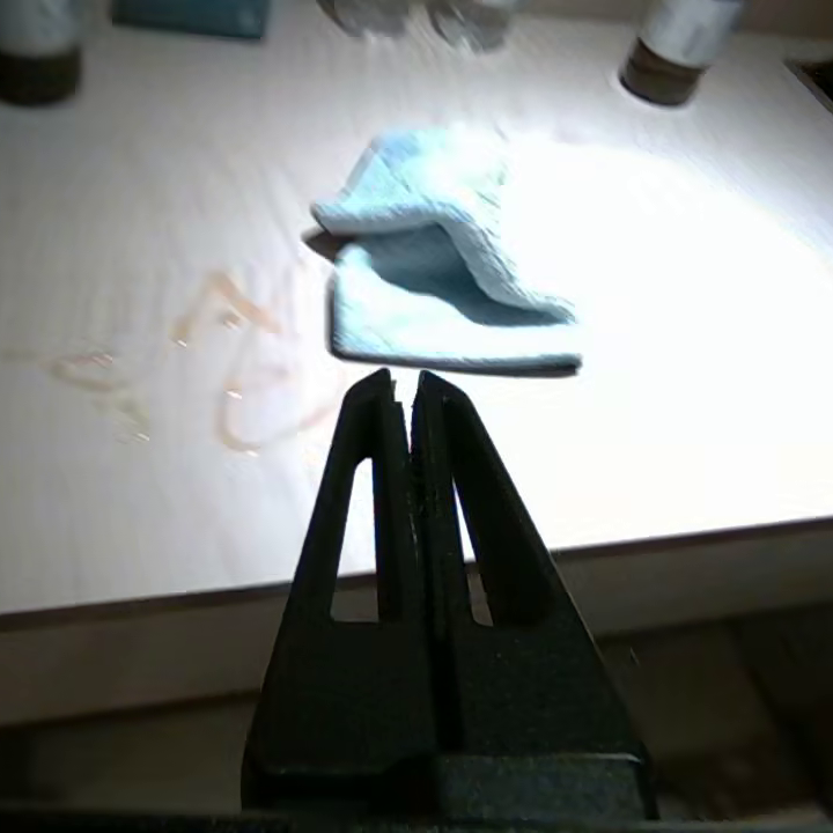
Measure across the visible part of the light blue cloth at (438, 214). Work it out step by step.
Physical span ~ 14.6 cm
Opposite edges: (428, 130), (458, 369)
Apparent span = sqrt((458 - 428)**2 + (369 - 130)**2) = 241 px
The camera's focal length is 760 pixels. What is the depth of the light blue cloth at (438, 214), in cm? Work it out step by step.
Depth = focal length * physical span / apparent span = 760 * 14.6 / 241 = 46.0 cm
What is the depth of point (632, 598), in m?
0.467
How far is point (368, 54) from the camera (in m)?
0.609
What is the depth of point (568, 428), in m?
0.419
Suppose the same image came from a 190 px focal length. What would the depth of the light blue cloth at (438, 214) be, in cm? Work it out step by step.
Depth = focal length * physical span / apparent span = 190 * 14.6 / 241 = 11.5 cm
